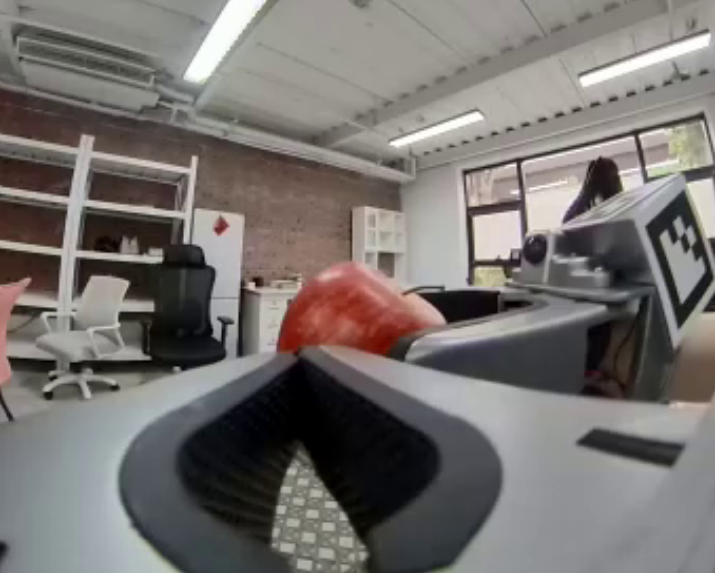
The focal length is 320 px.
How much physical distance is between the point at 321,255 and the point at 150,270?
2.297m

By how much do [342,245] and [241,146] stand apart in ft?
6.720

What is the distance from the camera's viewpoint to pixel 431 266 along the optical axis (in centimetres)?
532.5

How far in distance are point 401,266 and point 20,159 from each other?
5.342 m

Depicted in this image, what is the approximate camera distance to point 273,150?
358.1 cm

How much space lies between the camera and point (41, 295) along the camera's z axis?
1.815 m

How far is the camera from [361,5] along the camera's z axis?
63.77 inches

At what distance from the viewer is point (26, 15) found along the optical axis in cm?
92.7

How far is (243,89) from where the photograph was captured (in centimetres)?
264.8

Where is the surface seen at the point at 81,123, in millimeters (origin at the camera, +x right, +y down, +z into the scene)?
(-2649, -1461, 2007)

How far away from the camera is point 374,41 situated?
81.50 inches

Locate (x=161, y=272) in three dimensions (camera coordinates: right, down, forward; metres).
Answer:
(-1.425, -0.039, 2.059)

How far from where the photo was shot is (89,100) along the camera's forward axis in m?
1.947

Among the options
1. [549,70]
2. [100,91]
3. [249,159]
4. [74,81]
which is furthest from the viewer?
[249,159]

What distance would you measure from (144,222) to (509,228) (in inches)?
192.81

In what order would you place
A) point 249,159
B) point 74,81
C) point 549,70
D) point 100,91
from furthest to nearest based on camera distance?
point 249,159, point 549,70, point 100,91, point 74,81

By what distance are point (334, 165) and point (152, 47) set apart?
3.012 m

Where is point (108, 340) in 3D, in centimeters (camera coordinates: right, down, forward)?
(-163.4, 46.9, 177.8)

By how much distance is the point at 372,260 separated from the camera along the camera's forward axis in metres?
4.769

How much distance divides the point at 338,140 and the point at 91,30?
10.167ft

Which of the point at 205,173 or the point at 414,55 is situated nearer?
the point at 414,55

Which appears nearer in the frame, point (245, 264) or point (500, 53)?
point (500, 53)

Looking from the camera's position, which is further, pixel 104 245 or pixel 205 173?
pixel 205 173
